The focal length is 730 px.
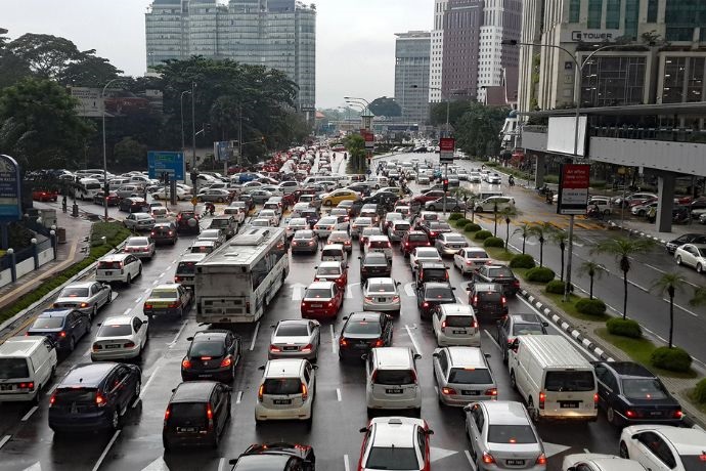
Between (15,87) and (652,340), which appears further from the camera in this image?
(15,87)

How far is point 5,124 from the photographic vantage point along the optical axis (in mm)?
51312

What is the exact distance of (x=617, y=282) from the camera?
3512 centimetres

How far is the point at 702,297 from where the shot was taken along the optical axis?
20875 mm

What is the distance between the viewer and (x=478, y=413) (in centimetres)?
1580

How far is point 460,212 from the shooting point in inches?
2347

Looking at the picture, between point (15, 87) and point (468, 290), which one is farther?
point (15, 87)

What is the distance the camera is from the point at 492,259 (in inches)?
1519

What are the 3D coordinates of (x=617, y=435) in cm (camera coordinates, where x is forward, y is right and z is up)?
(1733, 631, -477)

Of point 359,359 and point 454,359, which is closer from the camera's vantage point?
point 454,359

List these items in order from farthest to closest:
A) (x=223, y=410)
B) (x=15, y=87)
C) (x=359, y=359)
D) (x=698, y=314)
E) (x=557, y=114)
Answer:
(x=557, y=114) > (x=15, y=87) > (x=698, y=314) > (x=359, y=359) > (x=223, y=410)

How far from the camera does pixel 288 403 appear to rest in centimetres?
1731

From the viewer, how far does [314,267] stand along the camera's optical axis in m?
38.9

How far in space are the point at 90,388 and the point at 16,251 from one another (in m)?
24.3

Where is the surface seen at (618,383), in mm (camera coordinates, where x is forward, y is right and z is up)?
(17844, 6523, -3632)

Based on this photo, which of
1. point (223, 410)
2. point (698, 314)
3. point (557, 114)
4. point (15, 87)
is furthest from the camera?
point (557, 114)

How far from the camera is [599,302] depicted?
2812 centimetres

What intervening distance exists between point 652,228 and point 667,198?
3800 mm

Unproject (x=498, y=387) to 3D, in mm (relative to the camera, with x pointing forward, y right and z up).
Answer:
(20672, 4150, -4325)

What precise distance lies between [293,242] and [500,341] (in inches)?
822

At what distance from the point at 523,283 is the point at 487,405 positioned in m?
19.3

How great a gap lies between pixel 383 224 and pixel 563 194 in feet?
77.2

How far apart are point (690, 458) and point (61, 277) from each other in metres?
29.6
